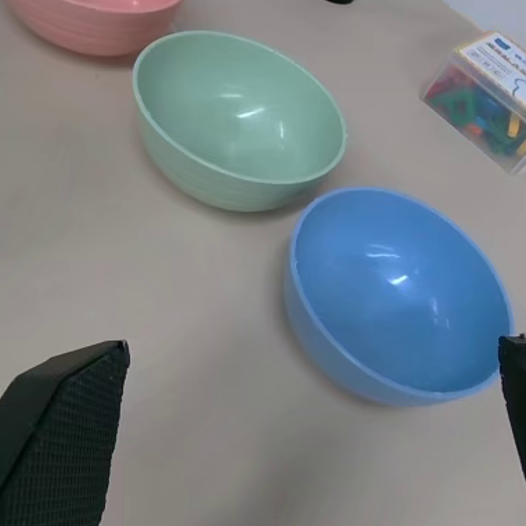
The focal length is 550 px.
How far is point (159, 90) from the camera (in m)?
0.336
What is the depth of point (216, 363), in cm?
28.8
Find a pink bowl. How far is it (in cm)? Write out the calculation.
Pixel: (93, 8)
Edges: (13, 10), (176, 10)
Apparent size = 176 - 13 = 163 px
True size ≈ 10.3 cm
Depth = focal length * true size / apparent size = 550 * 10.3 / 163 = 34.8 cm
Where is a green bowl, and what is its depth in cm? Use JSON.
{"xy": [240, 126], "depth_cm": 38.0}
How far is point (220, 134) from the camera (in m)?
0.371
